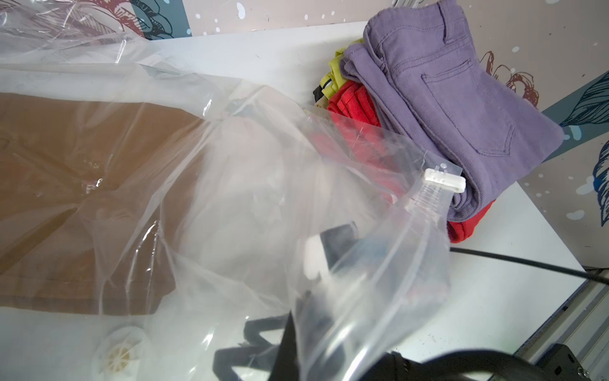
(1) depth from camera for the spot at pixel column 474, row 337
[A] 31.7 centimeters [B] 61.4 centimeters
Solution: [A]
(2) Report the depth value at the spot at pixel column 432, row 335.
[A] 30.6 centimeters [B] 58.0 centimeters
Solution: [A]
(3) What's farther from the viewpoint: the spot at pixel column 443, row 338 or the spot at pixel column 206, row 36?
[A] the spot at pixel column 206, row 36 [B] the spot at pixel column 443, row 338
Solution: [A]
